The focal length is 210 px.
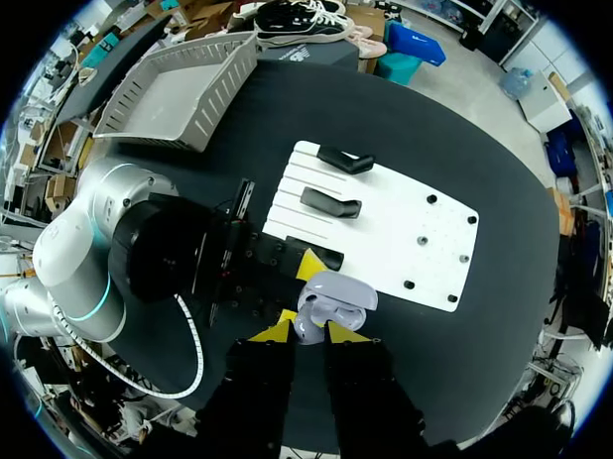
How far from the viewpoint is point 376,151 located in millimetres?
272

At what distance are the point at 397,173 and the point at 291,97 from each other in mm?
205

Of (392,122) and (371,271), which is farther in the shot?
(392,122)

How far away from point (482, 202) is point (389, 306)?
0.23m

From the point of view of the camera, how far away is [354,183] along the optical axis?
261mm

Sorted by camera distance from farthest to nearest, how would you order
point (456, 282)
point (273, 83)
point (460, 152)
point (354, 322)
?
point (273, 83), point (460, 152), point (456, 282), point (354, 322)

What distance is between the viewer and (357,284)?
0.13 meters

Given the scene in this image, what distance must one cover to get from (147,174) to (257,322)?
8.98 inches

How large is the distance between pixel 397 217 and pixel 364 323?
0.481ft

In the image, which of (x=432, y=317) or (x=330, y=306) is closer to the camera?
(x=330, y=306)

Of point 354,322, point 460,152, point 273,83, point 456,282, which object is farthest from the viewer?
point 273,83

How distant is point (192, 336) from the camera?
10.36 inches

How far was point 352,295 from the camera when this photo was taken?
12.4 centimetres

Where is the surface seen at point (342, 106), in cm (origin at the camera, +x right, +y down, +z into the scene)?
(5.5, -19.3, 28.3)

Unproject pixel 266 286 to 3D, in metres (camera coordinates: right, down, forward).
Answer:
(-0.031, 0.044, 0.156)

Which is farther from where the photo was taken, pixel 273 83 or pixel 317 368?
pixel 273 83

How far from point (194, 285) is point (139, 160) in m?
0.34

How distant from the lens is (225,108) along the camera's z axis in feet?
0.96

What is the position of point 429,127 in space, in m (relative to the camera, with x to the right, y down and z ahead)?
(0.199, -0.172, 0.272)

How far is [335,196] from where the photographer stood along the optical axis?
0.26 meters

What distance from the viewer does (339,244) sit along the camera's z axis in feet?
0.84

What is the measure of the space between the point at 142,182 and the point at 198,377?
29.2 cm

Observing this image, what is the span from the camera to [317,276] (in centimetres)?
13.1
